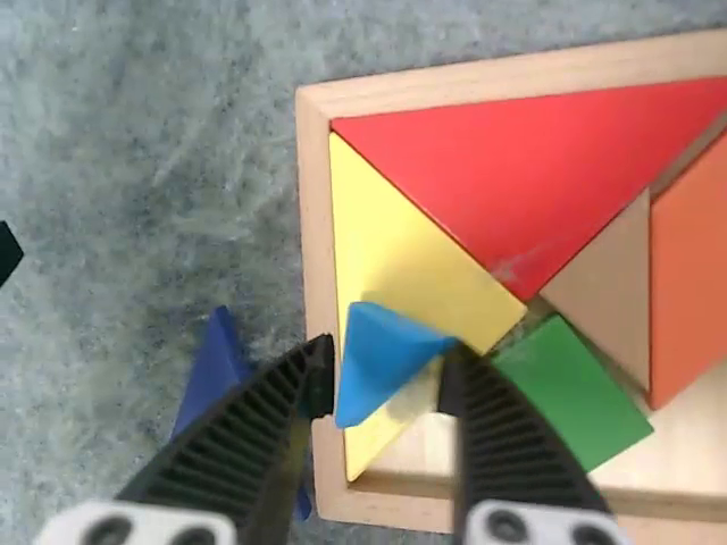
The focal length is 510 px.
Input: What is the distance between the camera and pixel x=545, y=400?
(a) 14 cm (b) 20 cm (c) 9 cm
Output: a
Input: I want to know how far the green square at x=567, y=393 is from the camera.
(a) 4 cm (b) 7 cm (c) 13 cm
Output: c
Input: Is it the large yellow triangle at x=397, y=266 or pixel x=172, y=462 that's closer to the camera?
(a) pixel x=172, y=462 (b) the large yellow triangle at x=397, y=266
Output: a
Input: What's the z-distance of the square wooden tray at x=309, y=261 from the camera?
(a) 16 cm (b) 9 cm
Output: a
